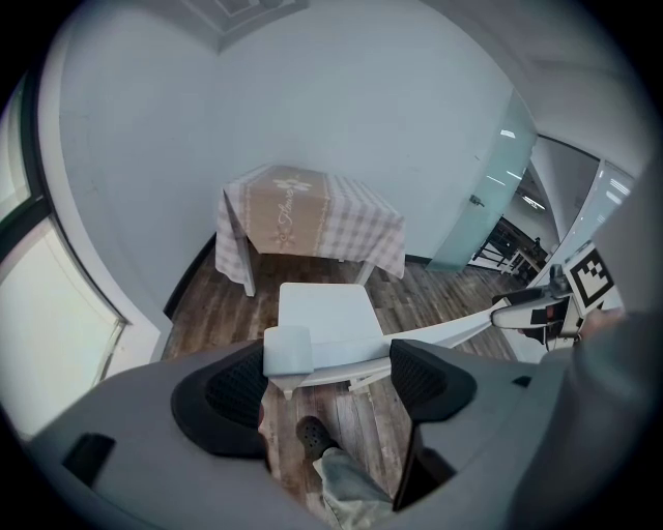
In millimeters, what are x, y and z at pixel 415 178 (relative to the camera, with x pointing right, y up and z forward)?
(715, 761, 1176)

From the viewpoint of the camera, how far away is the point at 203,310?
2.671 feet

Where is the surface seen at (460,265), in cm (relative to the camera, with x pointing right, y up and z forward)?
(185.0, -0.1, 193.3)

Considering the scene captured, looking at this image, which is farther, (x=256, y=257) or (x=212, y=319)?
(x=256, y=257)

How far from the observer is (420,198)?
1.30 m

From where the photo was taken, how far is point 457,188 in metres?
1.26

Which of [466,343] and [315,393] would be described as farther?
[466,343]

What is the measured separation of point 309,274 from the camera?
4.234 feet

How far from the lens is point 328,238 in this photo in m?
0.70

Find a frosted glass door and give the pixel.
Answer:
(483, 186)

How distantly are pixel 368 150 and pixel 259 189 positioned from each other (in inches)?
36.08

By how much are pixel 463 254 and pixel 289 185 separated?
227.4 centimetres

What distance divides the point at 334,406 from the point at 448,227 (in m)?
2.00

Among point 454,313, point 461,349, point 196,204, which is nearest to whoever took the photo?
point 196,204

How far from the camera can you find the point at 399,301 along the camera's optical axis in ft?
4.31

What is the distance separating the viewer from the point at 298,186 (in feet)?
2.04

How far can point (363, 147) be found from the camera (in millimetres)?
986

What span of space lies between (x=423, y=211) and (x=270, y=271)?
153.2 centimetres
